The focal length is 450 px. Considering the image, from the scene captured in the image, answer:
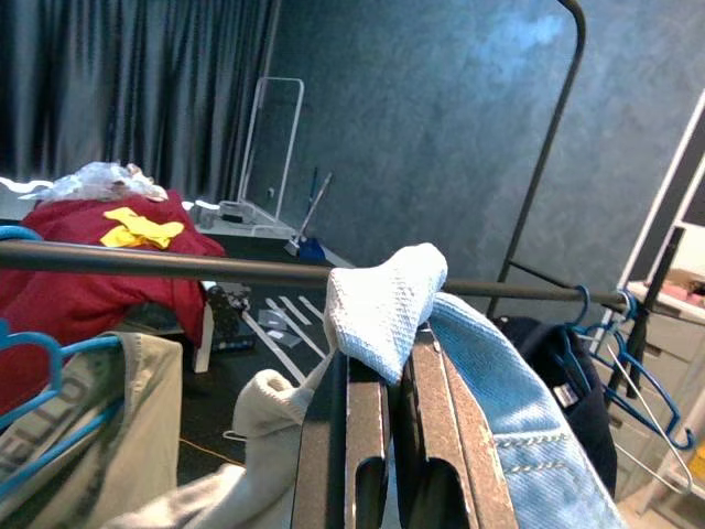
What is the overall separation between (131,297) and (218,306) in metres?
0.222

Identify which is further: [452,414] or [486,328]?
[486,328]

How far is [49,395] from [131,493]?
0.409 feet

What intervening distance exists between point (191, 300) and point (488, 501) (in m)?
1.269

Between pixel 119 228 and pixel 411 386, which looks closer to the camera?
pixel 411 386

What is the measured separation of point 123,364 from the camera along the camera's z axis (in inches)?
14.45

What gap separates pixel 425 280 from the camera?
0.321ft

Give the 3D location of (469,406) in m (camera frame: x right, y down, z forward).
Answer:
(0.019, 0.024, 0.074)

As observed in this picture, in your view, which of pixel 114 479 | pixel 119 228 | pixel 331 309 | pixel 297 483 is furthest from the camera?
pixel 119 228

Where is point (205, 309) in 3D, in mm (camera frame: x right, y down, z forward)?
(-427, 131, 1273)

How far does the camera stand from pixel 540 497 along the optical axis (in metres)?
0.105

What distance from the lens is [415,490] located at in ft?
0.231

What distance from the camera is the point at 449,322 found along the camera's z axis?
0.116m

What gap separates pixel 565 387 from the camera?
62.0 cm

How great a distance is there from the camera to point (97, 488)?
1.180 feet

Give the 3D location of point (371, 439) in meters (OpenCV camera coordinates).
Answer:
(0.003, 0.027, 0.069)

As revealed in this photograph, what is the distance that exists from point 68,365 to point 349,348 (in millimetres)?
356

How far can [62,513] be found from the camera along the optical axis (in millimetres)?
342

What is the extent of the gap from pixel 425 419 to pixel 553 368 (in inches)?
25.49

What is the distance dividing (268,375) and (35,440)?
0.297 meters

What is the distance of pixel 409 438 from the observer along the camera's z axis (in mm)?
73

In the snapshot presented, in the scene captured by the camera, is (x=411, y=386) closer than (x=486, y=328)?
Yes

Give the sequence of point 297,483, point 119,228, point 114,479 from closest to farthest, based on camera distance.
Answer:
point 297,483 < point 114,479 < point 119,228
